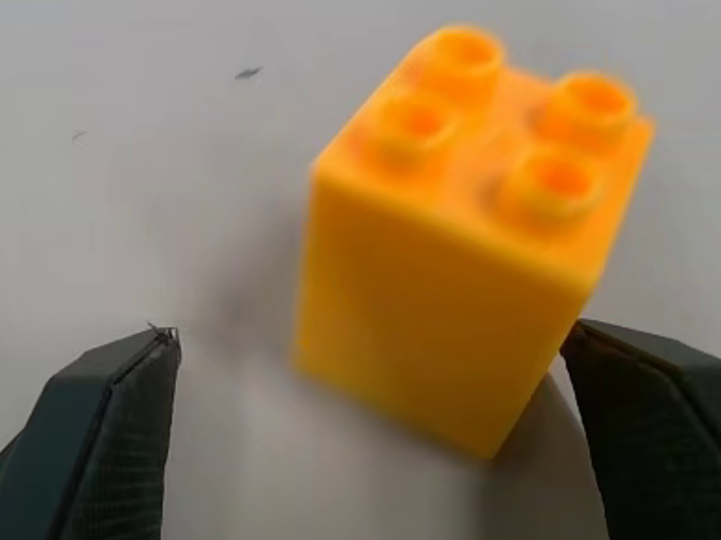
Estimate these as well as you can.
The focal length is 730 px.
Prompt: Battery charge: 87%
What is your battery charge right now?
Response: 87%

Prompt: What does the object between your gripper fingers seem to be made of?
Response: It seems to be made of plastic.

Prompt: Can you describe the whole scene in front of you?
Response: A bright yellow-orange toy building block with four round studs on top is between my two dark gripper fingers. Behind it is a plain, pale grey surface with a couple of small dark marks. The block looks slightly blurry.

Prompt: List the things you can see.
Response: Toy building block, two gripper fingers, pale surface

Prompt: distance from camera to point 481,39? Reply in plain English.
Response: Point 481,39 is at a depth of 10 cm.

